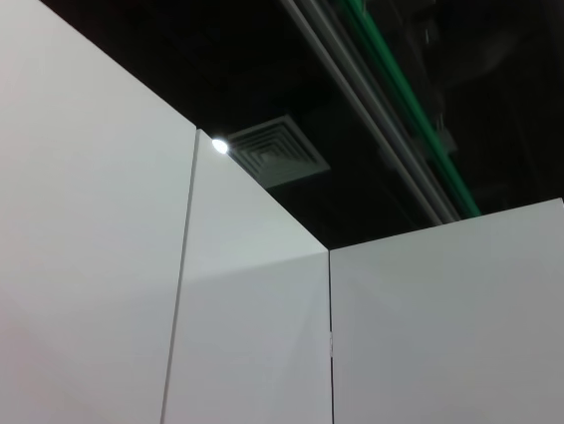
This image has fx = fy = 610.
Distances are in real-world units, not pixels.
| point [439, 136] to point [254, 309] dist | 3.14 m |
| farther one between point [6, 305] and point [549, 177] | point [549, 177] |
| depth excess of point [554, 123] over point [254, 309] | 3.16 m |
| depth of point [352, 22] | 2.61 m |
